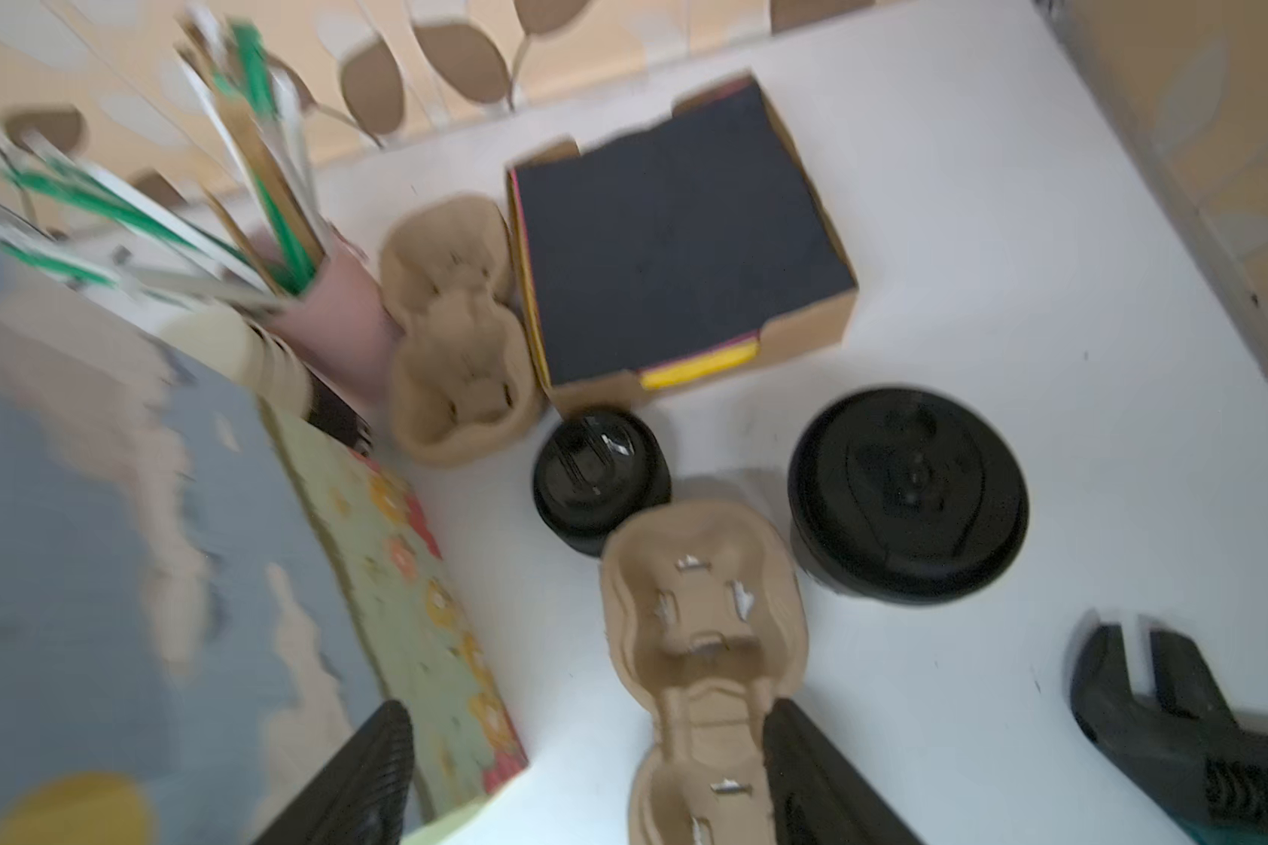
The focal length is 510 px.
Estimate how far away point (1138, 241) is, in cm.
33.8
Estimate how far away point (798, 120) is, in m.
0.444
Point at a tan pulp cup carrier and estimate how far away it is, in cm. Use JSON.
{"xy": [708, 625], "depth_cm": 31.7}
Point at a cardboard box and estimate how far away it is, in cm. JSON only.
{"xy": [675, 233], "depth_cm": 36.5}
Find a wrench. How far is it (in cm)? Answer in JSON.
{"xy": [1176, 719], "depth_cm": 23.8}
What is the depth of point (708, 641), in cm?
31.3
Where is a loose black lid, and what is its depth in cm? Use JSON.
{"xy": [599, 478], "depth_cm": 31.9}
